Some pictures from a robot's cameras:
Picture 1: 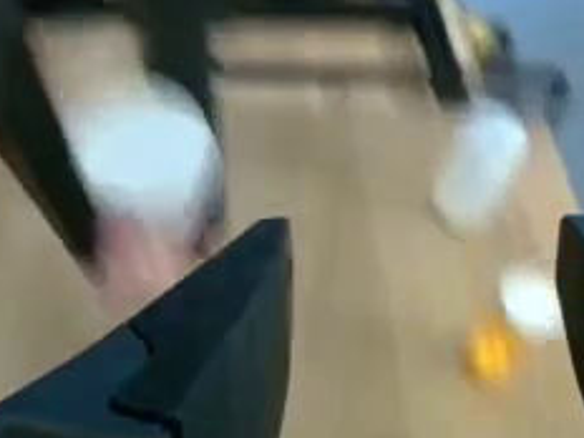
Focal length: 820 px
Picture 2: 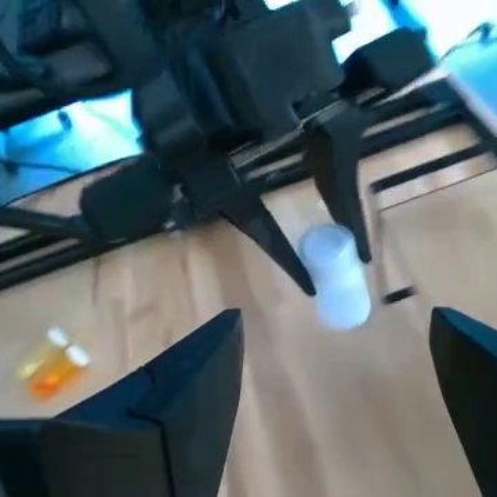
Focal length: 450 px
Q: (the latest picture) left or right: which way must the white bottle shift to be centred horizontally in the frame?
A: Left
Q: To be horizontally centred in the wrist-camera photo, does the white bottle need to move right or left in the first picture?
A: Left
